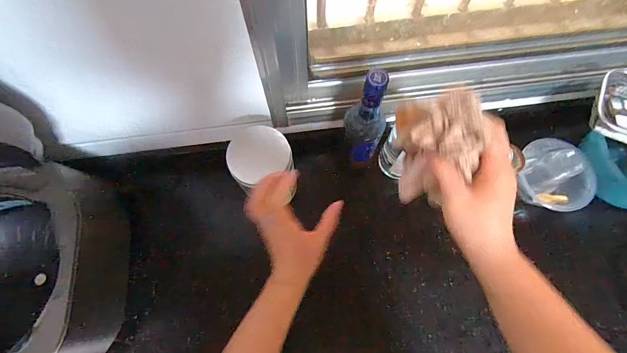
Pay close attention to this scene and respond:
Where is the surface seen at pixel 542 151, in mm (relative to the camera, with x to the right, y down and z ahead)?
(449, -48, 596)

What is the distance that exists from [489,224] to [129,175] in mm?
619

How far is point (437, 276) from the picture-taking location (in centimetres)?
54.8

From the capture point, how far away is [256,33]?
1.144ft

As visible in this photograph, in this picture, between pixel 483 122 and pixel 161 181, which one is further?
pixel 161 181

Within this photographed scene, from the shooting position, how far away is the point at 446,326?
53.2cm

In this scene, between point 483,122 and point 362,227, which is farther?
point 362,227

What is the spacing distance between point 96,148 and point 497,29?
0.800m

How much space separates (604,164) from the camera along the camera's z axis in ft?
1.807

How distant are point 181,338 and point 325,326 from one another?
299 millimetres

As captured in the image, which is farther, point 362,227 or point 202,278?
point 202,278

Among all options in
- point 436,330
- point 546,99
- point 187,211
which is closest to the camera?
point 436,330

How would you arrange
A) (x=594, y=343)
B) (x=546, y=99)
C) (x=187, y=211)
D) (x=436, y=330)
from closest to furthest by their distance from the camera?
1. (x=594, y=343)
2. (x=436, y=330)
3. (x=546, y=99)
4. (x=187, y=211)

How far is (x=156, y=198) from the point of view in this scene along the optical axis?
2.133ft

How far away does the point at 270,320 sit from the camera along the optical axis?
0.381 meters

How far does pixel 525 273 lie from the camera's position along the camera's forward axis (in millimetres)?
265

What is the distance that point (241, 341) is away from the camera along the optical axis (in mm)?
363

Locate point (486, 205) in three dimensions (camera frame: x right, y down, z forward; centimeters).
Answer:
(15.7, 2.6, 27.5)

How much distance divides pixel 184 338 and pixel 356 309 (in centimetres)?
36.0

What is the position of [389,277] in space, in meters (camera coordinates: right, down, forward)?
(0.144, 0.191, 0.576)

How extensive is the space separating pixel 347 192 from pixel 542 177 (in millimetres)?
379

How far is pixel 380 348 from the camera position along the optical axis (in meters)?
0.557

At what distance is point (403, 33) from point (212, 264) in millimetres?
666
